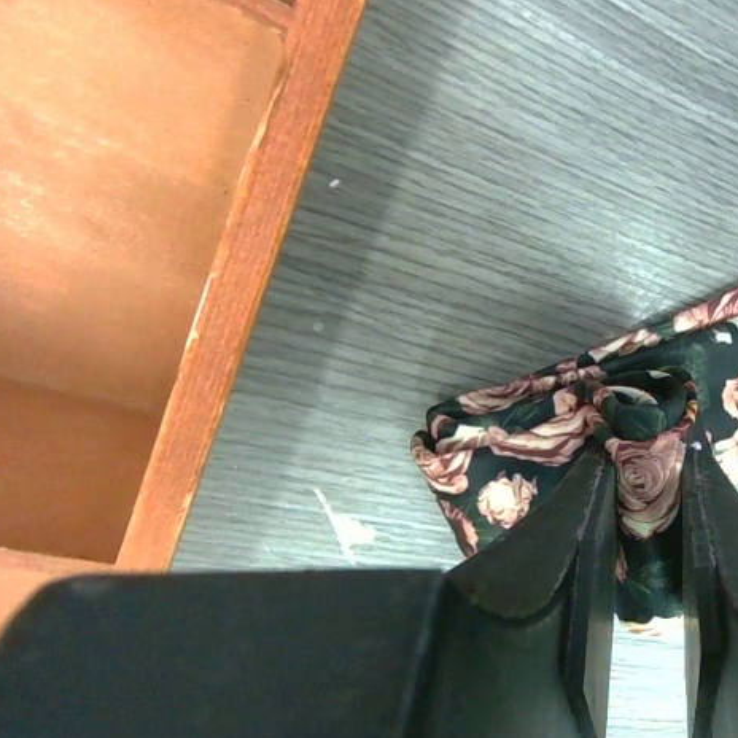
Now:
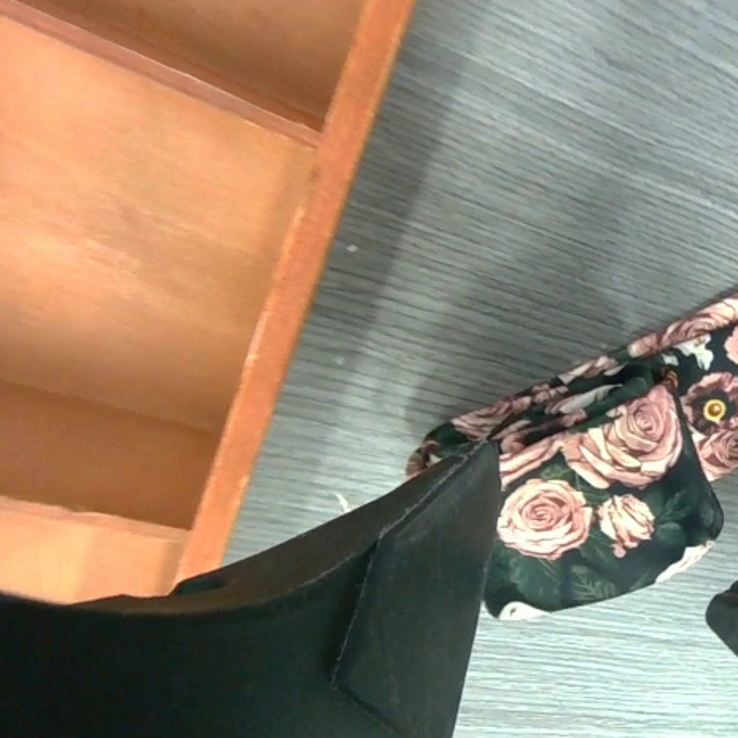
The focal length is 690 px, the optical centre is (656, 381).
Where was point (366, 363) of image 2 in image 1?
[352, 331]
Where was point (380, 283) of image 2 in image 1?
[372, 231]
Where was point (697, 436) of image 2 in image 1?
out of view
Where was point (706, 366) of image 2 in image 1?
out of view
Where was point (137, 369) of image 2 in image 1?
[47, 333]
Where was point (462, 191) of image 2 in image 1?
[479, 114]
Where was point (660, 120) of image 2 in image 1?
[733, 34]
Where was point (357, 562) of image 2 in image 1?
on the gripper
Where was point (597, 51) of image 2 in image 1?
out of view
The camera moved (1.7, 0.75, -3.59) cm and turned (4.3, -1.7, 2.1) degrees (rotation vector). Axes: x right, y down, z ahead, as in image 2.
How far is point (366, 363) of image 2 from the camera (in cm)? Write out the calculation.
Same point in image 1: (352, 331)
Lens distortion: small
With the camera's turn undone = (352, 331) rotated by (-4.3, 1.7, -2.1) degrees = (376, 394)
Shift in y = 394 - 363 = 31 px
Pixels from centre = 394 - 381 = 13 px
Depth = (focal length × move down - pixels from centre × move ahead) / shift = (690 × 0.75 - 13 × (-3.59)) / 31 = (517.5 - (-46.67)) / 31 = 564.17 / 31 = 18.2 cm
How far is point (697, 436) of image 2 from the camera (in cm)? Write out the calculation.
Same point in image 1: out of view, so can't triangulate
Depth ≈ 21.4 cm
